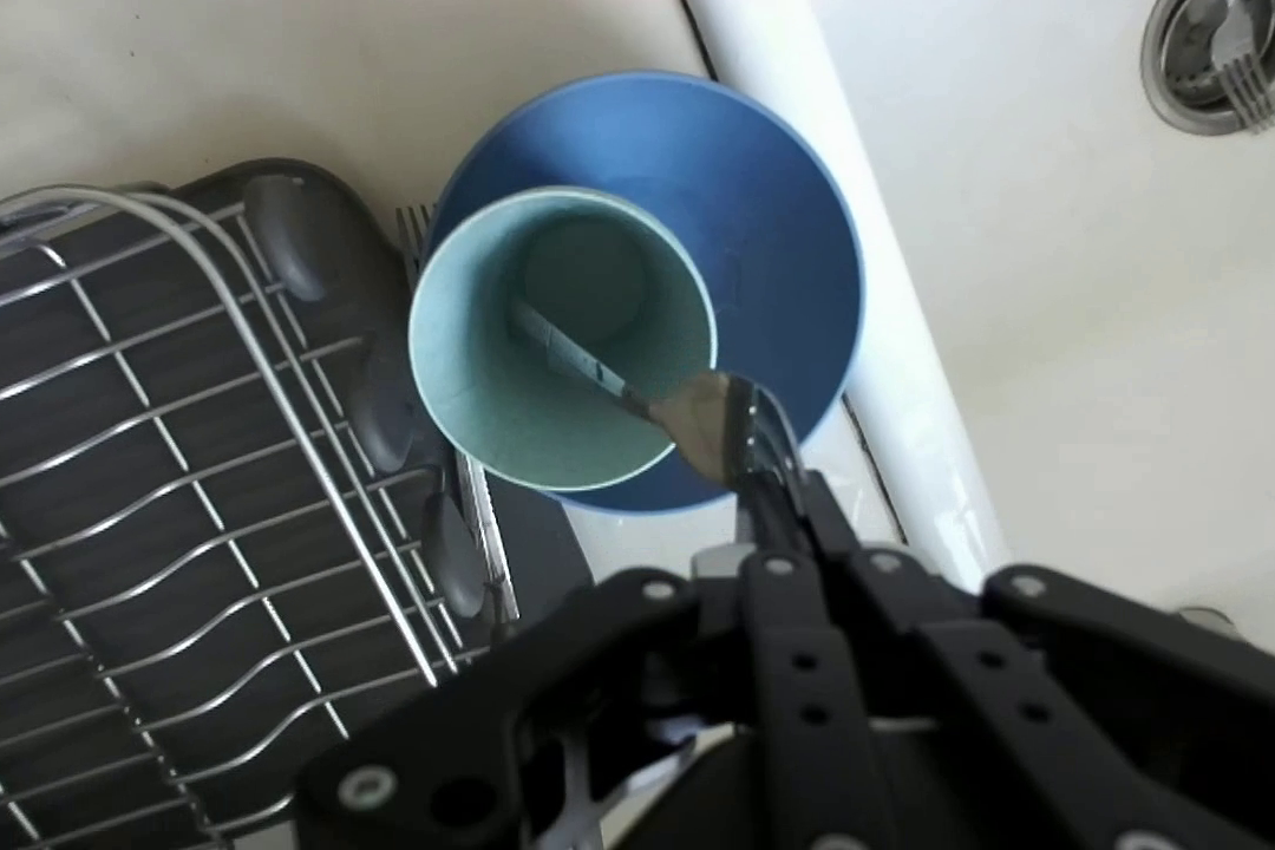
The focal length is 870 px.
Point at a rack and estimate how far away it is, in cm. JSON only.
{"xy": [274, 385], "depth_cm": 28.3}
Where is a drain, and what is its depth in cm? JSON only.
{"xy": [1178, 83], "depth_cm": 54.6}
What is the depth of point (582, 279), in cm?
38.0
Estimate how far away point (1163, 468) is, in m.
0.58
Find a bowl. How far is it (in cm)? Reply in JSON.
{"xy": [793, 235], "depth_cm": 34.6}
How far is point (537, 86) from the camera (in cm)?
36.3
